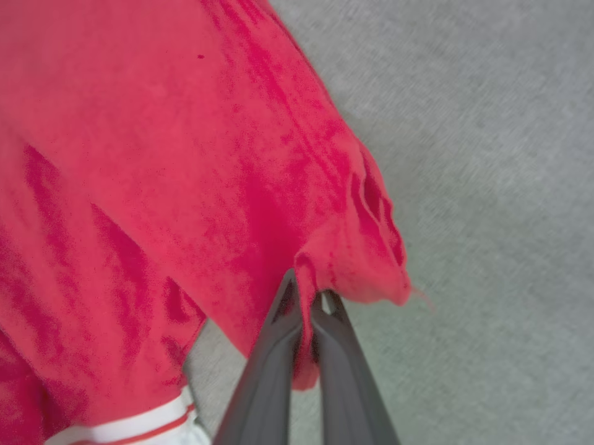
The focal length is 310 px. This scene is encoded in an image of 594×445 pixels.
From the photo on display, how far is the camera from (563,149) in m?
0.138

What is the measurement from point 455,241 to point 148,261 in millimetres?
142

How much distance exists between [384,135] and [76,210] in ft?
0.495

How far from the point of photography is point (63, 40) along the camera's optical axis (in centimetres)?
14.4

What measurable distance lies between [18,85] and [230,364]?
0.172m

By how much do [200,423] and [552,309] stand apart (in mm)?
179

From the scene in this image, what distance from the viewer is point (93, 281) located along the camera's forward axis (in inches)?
5.73

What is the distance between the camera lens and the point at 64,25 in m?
0.144

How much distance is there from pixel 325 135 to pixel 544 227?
0.109 metres

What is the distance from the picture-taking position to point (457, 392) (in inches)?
5.59

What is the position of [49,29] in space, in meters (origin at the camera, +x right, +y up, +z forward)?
(-0.121, 0.094, 0.144)

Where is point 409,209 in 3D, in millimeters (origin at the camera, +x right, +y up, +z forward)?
(52, 6, 140)

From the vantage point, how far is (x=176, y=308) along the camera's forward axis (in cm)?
14.6

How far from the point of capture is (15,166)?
5.85 inches

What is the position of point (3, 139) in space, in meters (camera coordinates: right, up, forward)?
(-0.146, 0.042, 0.148)

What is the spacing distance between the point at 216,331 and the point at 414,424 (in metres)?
0.105

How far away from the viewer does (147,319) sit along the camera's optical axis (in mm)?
145

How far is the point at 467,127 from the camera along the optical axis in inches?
5.49
